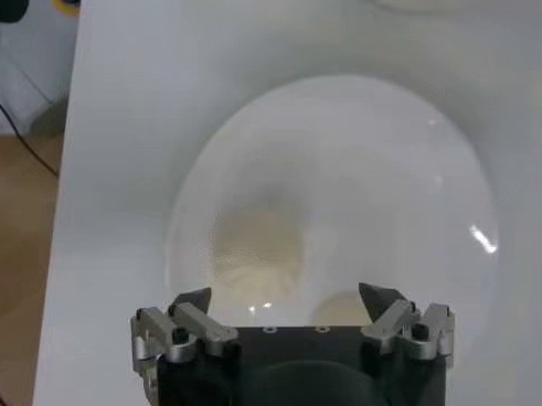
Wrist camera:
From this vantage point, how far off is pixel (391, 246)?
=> Approximately 13.8in.
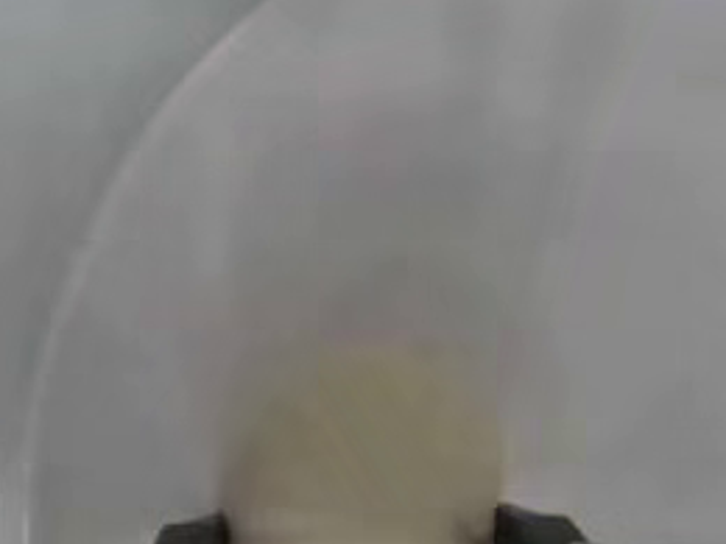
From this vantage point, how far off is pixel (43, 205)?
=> Approximately 9.0in.
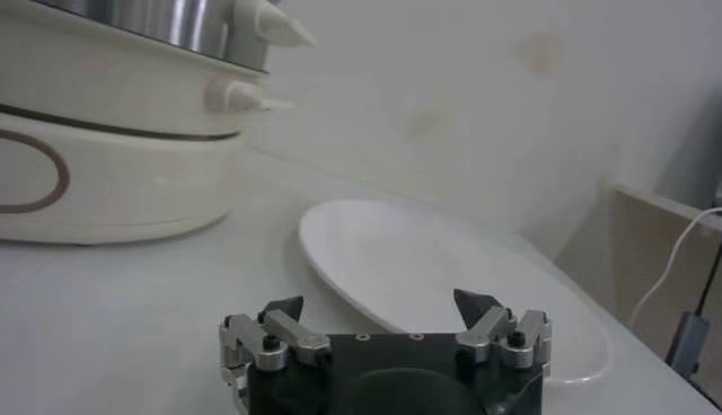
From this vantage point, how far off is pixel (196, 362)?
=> Approximately 8.0in.
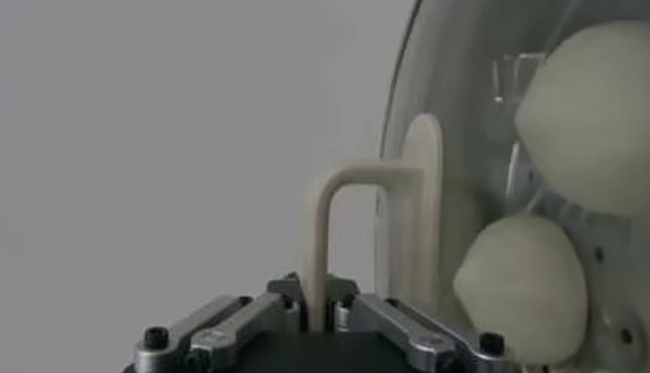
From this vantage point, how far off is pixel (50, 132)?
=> Approximately 18.7in.
